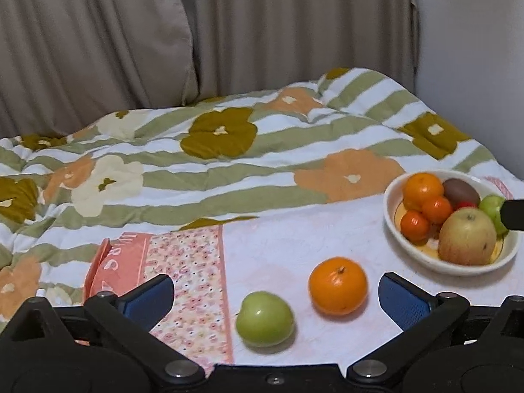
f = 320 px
Measured from the camera, the floral quilt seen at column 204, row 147 is 98 centimeters away.
From the camera's viewpoint, the closer of the pink towel and the green apple is the green apple.
The real width of the green apple is roughly 6 centimeters.
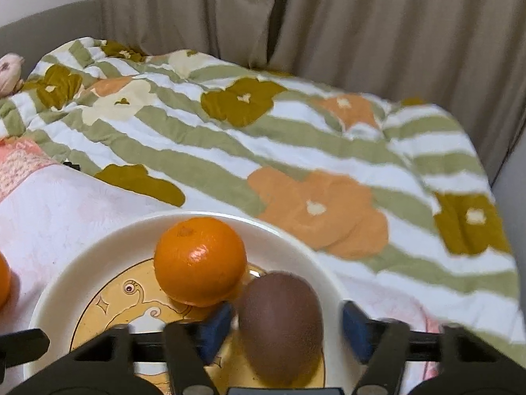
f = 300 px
Measured from the camera, the orange is 16 centimeters away.
From the camera's viewpoint, the closer of the bed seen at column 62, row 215 and the brown kiwi is the brown kiwi.
The real width of the brown kiwi is roughly 4 centimeters.
